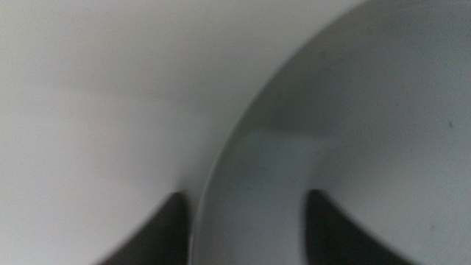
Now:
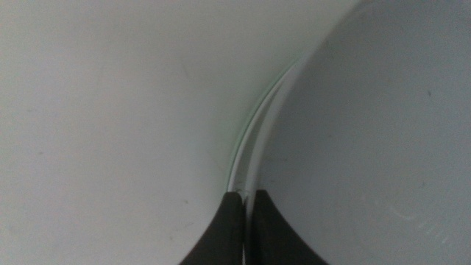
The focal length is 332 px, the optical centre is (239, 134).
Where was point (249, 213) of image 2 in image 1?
on the gripper
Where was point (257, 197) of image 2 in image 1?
on the gripper
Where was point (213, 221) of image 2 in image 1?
on the gripper
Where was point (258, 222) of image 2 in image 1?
on the gripper
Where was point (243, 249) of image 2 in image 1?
on the gripper
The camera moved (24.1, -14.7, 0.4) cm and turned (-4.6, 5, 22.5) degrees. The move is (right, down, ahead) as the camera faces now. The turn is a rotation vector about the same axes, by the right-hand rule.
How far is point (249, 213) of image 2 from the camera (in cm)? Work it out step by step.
In image 1: it moves with the camera, so can't triangulate
Estimated depth ≈ 11.0 cm
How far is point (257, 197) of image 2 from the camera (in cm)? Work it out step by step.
In image 1: it moves with the camera, so can't triangulate
Estimated depth ≈ 11.0 cm
